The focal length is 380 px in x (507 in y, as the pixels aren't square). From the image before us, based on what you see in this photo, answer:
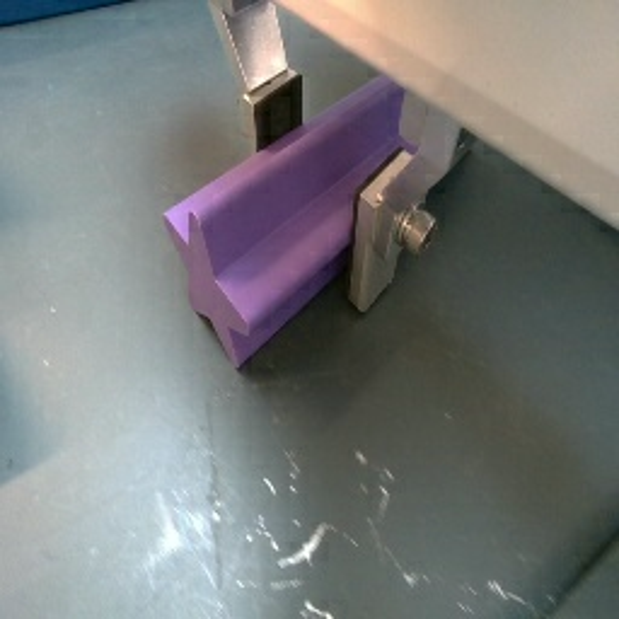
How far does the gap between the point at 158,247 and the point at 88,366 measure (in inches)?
1.67

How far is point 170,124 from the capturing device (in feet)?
0.60

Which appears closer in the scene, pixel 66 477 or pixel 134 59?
pixel 66 477

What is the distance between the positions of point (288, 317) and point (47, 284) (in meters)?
0.09

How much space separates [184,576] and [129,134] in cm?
15.0

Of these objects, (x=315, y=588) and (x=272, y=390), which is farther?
(x=272, y=390)

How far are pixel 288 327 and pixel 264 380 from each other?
18 millimetres

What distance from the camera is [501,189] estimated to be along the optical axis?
17.6 cm

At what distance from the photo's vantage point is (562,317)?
0.470ft

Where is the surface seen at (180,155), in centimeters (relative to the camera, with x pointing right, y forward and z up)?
(-5.6, 17.2, 5.3)

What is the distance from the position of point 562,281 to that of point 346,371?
97 mm

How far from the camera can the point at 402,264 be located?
0.15 metres

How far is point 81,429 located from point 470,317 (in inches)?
5.27

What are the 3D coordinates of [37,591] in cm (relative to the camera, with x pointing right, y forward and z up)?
(-6.5, 9.2, -5.2)

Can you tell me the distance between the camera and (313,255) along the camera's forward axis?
116 millimetres

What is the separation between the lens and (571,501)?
11.1 cm

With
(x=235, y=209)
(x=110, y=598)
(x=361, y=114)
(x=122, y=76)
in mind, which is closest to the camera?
(x=110, y=598)

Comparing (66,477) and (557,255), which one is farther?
(557,255)

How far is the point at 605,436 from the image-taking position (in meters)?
0.12

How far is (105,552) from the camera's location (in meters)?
0.10

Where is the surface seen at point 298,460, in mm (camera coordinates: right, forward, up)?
(-1, 112, -34)

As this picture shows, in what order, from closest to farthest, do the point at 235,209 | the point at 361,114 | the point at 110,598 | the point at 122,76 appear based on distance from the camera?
the point at 110,598 < the point at 235,209 < the point at 361,114 < the point at 122,76

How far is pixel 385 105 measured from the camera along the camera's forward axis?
0.518ft
